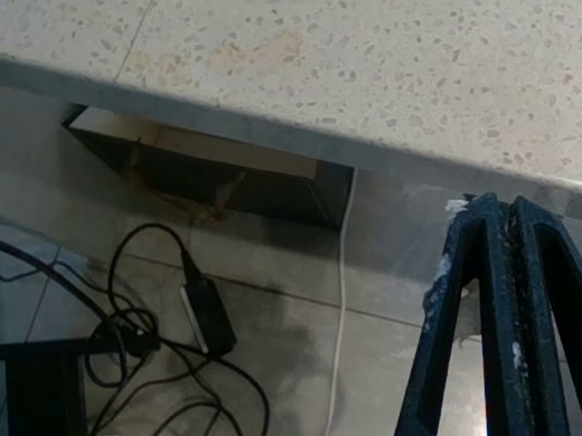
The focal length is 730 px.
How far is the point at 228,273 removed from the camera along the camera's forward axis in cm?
113.1

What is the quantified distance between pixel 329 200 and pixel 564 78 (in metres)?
0.764

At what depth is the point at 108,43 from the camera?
29.2 centimetres

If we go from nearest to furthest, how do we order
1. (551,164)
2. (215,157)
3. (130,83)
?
(551,164), (130,83), (215,157)

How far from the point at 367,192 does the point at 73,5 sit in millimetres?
844

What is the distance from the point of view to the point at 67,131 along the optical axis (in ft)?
3.455

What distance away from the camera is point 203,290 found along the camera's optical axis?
110.9cm

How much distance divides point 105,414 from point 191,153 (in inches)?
16.46

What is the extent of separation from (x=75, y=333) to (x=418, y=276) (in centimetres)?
55.5

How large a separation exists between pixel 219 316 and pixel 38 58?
0.823 metres

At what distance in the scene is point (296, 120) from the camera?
271 millimetres

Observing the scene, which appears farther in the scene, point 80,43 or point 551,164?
point 80,43

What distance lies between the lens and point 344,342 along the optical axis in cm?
106.7

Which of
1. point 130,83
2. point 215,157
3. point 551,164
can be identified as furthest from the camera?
point 215,157

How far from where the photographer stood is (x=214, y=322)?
1090 mm

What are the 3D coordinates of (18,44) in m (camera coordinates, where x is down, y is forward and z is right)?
(-0.065, 0.299, -0.100)

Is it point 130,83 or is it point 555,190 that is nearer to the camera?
point 555,190

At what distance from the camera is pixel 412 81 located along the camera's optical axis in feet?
0.873

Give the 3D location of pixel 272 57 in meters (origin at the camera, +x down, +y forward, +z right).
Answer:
(-0.059, 0.278, -0.005)

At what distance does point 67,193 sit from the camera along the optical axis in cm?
111.2

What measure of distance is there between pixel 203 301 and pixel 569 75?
0.895 m

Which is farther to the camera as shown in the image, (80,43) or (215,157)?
(215,157)

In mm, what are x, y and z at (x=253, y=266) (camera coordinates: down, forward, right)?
(76, 1125, -51)
